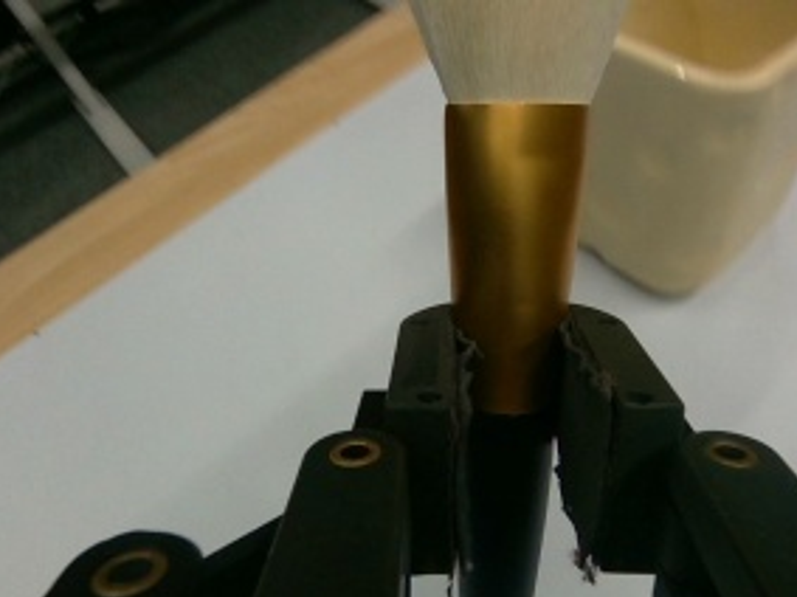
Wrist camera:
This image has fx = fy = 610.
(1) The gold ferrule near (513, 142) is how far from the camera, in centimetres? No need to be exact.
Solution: 7 cm
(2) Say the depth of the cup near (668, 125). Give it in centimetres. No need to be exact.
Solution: 19 cm
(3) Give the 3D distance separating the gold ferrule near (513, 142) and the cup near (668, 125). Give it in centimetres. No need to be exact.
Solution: 14 cm
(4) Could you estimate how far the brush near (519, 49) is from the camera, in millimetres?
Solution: 71 mm
